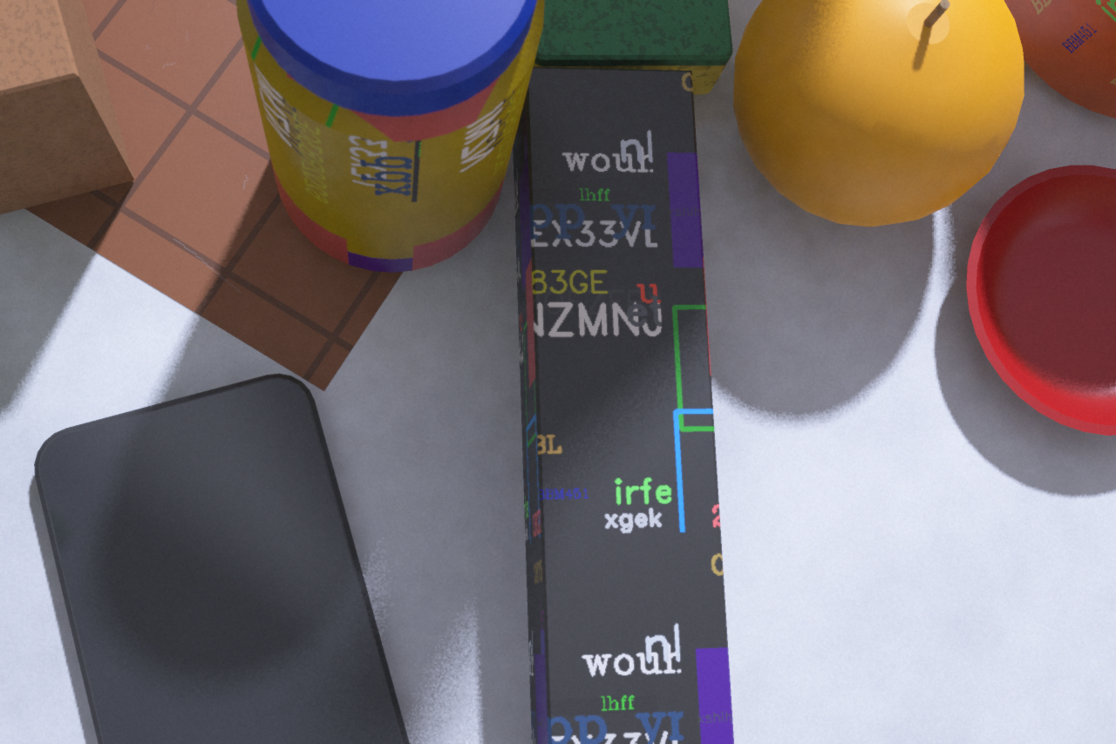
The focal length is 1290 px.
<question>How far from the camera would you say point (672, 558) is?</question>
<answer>About 32.5cm.</answer>
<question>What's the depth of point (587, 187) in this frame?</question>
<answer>About 34.2cm.</answer>
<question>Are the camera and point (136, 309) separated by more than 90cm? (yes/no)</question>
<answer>No.</answer>
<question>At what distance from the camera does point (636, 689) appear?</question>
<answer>About 31.7cm.</answer>
